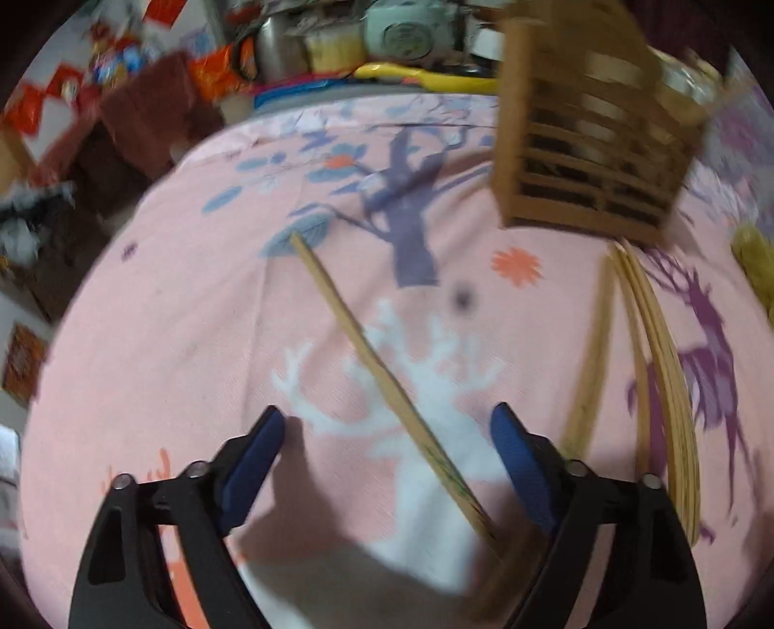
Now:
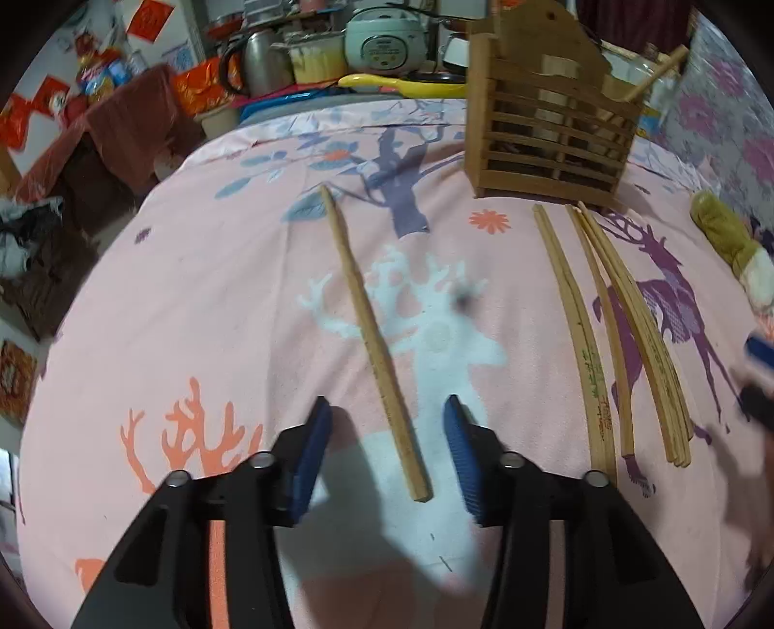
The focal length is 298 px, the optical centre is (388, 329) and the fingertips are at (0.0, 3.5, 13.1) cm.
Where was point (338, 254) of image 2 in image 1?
[327, 305]
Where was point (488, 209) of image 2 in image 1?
[516, 247]
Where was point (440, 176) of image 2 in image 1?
[459, 196]
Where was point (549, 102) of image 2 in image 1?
[599, 113]
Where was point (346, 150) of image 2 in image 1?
[351, 156]
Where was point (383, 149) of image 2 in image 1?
[395, 157]
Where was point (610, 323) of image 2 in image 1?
[641, 416]
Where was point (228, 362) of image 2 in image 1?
[195, 440]
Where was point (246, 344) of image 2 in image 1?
[214, 423]
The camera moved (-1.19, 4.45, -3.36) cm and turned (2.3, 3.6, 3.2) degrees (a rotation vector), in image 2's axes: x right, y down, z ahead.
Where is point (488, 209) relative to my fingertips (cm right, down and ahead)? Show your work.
In image 1: (516, 247)
Lens distortion: too large to triangulate
Depth by eye ≈ 20.6 cm
Right of the camera ≈ 7.7 cm
Down from the camera ≈ -9.2 cm
From the fingertips = (right, down, depth) - fingertips = (7.7, -9.2, 20.6) - (0.0, 3.5, 13.1) = (7.7, -12.7, 7.5) cm
Would the fingertips close on that exact spot? no
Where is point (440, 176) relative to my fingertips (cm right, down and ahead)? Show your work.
In image 1: (459, 196)
Lens distortion: too large to triangulate
Depth by eye ≈ 23.3 cm
Right of the camera ≈ 4.5 cm
Down from the camera ≈ -13.3 cm
From the fingertips = (right, down, depth) - fingertips = (4.5, -13.3, 23.3) - (0.0, 3.5, 13.1) = (4.5, -16.8, 10.2) cm
Would the fingertips close on that exact spot? no
